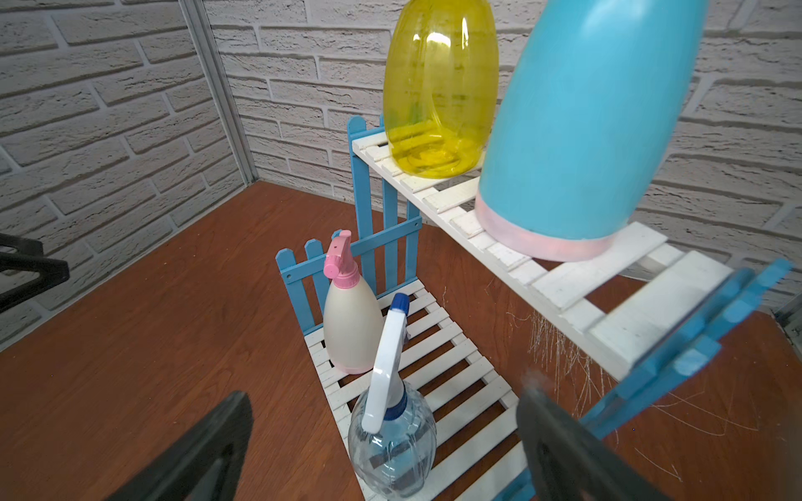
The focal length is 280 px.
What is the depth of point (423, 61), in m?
0.188
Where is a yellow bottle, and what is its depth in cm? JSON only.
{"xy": [441, 75], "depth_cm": 18.8}
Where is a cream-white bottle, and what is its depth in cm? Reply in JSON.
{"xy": [352, 312], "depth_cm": 34.1}
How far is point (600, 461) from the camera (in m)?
0.062
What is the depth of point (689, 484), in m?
0.309
